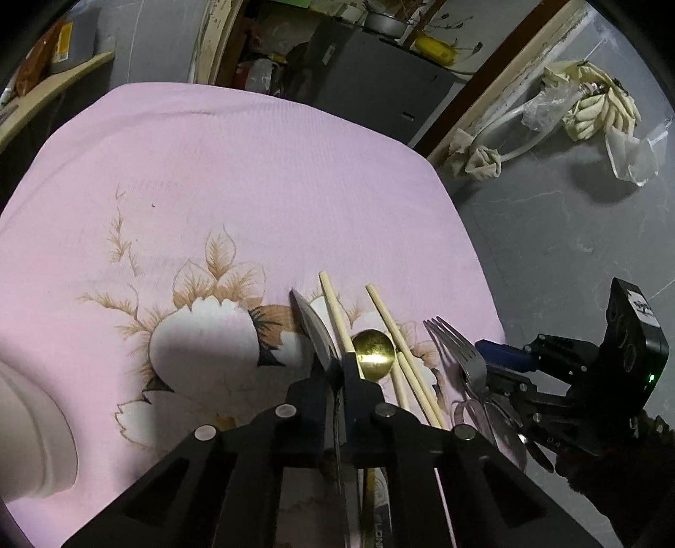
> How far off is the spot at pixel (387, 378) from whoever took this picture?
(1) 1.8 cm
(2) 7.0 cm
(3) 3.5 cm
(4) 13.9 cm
(4) 13.9 cm
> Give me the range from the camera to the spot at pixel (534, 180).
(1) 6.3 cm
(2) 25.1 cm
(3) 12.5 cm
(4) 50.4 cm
(4) 50.4 cm
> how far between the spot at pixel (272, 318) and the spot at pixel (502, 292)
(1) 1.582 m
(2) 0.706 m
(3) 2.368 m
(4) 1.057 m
(2) 0.706 m
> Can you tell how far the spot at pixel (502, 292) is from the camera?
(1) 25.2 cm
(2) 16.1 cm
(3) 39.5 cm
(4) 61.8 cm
(4) 61.8 cm
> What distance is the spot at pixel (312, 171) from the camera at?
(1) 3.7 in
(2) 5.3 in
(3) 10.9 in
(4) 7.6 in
(4) 7.6 in
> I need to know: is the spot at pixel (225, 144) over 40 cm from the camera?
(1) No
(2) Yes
(1) No
